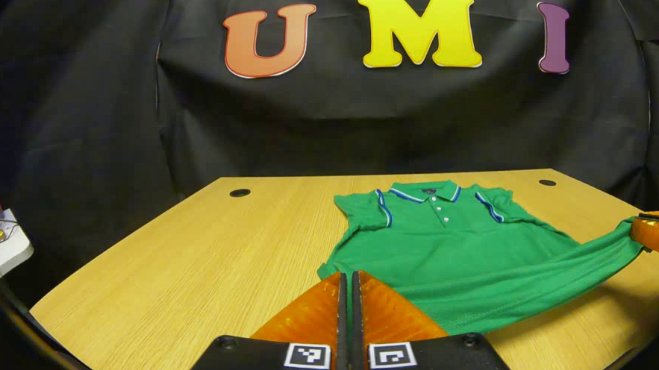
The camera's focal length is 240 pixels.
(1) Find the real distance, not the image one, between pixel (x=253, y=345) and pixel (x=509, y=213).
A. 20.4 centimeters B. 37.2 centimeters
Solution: B
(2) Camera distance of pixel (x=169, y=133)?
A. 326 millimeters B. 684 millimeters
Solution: B
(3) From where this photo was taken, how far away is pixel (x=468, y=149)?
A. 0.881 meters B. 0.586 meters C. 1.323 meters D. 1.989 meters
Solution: B
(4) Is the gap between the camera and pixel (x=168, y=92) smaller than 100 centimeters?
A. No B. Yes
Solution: B
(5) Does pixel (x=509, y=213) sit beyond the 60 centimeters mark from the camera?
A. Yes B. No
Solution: B
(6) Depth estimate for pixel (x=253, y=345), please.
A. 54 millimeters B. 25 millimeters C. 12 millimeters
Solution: A
